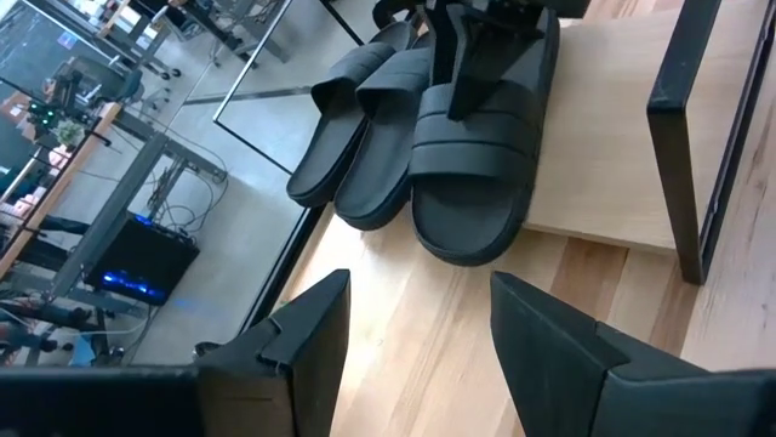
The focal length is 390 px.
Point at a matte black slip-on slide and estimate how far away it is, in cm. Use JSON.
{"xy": [319, 174], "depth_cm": 44.9}
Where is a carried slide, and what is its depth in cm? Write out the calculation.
Position in the image: (372, 194)
Edge pixels: (364, 230), (401, 53)
Size in the image = sqrt((401 - 364)**2 + (230 - 53)**2) = 181 px
Real size ~ 18.8 cm
Distance from the camera = focal length * real size / size in the image = 390 * 18.8 / 181 = 40.5 cm
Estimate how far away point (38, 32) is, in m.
3.345
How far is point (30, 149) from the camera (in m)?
2.484
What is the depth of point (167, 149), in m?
2.703
